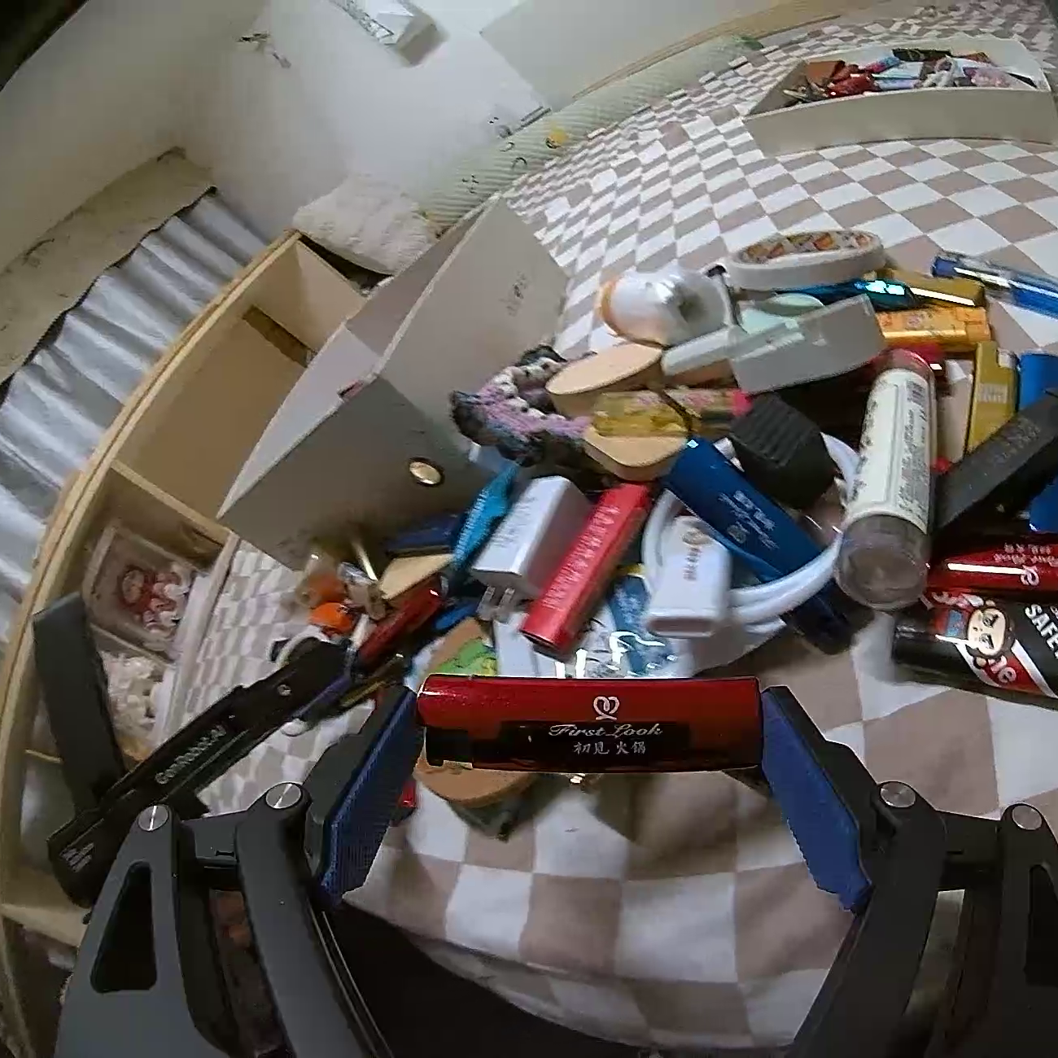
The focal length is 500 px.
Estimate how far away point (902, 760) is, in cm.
11.3
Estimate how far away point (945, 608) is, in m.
0.12
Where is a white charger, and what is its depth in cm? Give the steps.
Position in the image: (527, 530)
Edge pixels: (481, 617), (571, 482)
Apparent size = √((571 − 481)² + (617 − 482)²) = 162 px
Real size ≈ 6.6 cm
Depth = focal length × real size / apparent size = 500 × 6.6 / 162 = 20.4 cm
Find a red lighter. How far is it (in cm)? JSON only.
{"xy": [589, 719], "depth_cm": 10.3}
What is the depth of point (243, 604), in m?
0.51
